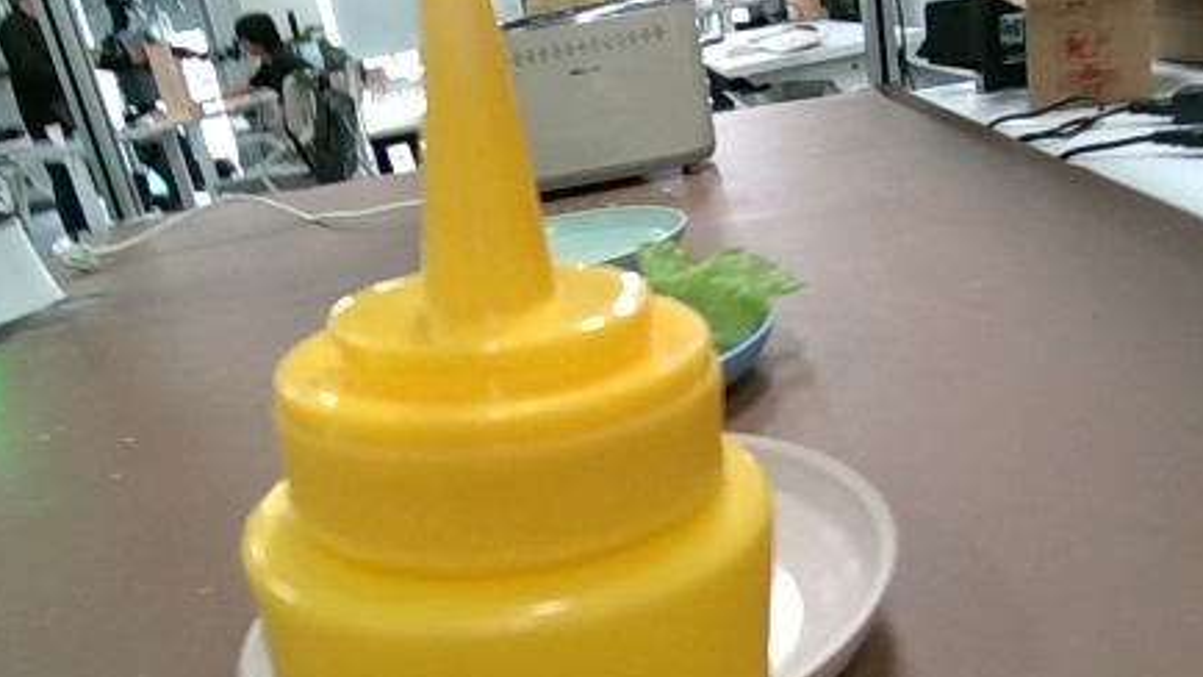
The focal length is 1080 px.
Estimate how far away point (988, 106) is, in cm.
127.3
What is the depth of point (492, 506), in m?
0.080
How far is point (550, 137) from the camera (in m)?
1.123
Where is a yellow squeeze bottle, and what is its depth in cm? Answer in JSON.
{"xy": [511, 542], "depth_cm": 8.1}
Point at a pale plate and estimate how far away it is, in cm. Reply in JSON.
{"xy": [835, 525], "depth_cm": 34.7}
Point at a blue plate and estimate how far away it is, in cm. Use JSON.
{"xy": [744, 353], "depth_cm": 50.6}
